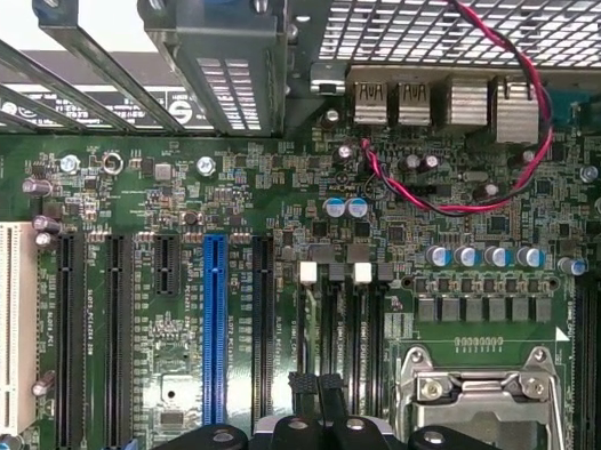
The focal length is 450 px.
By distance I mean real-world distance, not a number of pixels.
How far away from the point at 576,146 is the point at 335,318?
13.5 cm

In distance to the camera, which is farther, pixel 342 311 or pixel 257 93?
pixel 342 311

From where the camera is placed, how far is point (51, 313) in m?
0.19

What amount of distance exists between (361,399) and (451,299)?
0.06 meters

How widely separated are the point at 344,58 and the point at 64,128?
0.12 m

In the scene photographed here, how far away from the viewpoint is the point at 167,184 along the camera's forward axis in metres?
0.20

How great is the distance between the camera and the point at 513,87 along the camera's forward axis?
0.17 meters

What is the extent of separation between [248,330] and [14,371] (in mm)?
96

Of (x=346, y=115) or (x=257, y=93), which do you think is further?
(x=346, y=115)

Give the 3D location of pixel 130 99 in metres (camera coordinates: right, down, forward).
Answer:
(-0.054, -0.040, 0.142)

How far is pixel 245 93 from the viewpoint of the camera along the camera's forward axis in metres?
0.13

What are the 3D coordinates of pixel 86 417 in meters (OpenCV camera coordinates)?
(-0.093, 0.084, 0.193)

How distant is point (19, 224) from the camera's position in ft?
0.58

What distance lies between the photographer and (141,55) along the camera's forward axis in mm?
104

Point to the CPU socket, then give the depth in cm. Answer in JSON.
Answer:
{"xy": [479, 392], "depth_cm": 19.6}

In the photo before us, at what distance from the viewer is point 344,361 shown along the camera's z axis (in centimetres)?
19.9

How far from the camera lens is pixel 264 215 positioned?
0.648 ft

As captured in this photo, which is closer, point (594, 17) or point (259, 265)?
point (594, 17)
